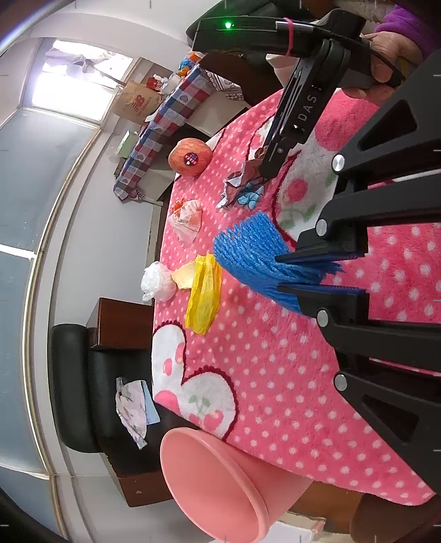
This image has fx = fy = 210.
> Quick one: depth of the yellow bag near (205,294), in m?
Approx. 0.245 metres
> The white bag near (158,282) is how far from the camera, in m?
Approx. 0.303 metres
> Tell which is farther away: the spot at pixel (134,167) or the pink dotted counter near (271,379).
The spot at pixel (134,167)
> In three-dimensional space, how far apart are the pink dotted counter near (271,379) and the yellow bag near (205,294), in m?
Approx. 0.122 metres
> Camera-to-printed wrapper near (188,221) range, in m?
Approx. 0.306 metres
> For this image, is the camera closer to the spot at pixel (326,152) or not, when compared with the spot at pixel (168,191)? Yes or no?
Yes
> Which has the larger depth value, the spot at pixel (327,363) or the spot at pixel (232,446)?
The spot at pixel (232,446)
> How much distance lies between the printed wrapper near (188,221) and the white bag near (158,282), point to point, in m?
Approx. 0.103 metres
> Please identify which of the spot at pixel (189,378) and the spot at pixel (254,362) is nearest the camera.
The spot at pixel (254,362)
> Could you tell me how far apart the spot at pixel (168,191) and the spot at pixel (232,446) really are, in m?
Approx. 2.023 metres
